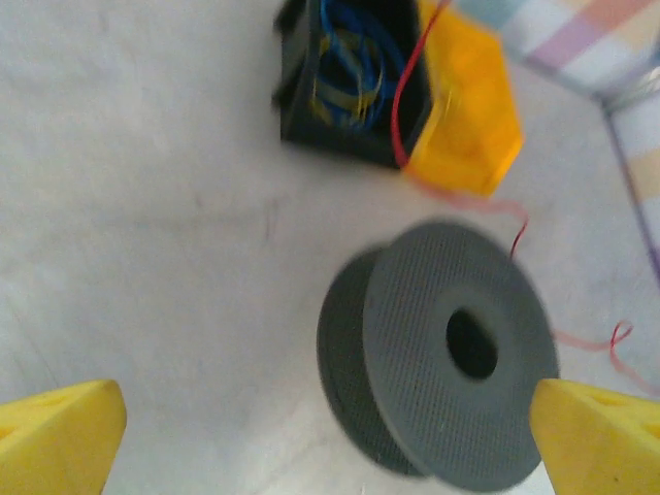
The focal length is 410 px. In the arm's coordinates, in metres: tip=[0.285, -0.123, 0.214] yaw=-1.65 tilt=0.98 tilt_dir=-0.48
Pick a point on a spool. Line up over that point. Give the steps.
Spool: at (413, 361)
Going straight down, the gripper lands at: (165, 417)
Gap right in the picture ≈ 0.139 m
Gap up in the picture ≈ 0.033 m
Picture right, in the arm's axes = (cos(yaw), sin(yaw)) = (cos(-1.65), sin(-1.65)) = (-0.079, -0.997)
Picture up, in the arm's axes = (-sin(yaw), cos(yaw)) = (0.997, -0.079)
Move = gap right × picture right + gap up × picture up = 0.139 × (-0.079, -0.997) + 0.033 × (0.997, -0.079) = (0.022, -0.141) m
Goal = tip + move = (0.285, -0.123) + (0.022, -0.141) = (0.307, -0.264) m
Length of the move = √(0.022² + (-0.141)²) = 0.143 m
Lined up before the move (within 0.02 m)? 0.143 ≥ 0.02, so no
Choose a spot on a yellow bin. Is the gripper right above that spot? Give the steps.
Yellow bin: at (469, 124)
Going straight down, the gripper lands at: (165, 417)
Gap right in the picture ≈ 0.277 m
Gap up in the picture ≈ 0.308 m
Picture right, in the arm's axes = (cos(yaw), sin(yaw)) = (cos(-1.65), sin(-1.65)) = (-0.079, -0.997)
Picture up, in the arm's axes = (-sin(yaw), cos(yaw)) = (0.997, -0.079)
Move = gap right × picture right + gap up × picture up = 0.277 × (-0.079, -0.997) + 0.308 × (0.997, -0.079) = (0.285, -0.301) m
Goal = tip + move = (0.285, -0.123) + (0.285, -0.301) = (0.570, -0.424) m
Length of the move = √(0.285² + (-0.301)²) = 0.415 m
Lined up (within 0.02 m)? 0.415 ≥ 0.02, so no
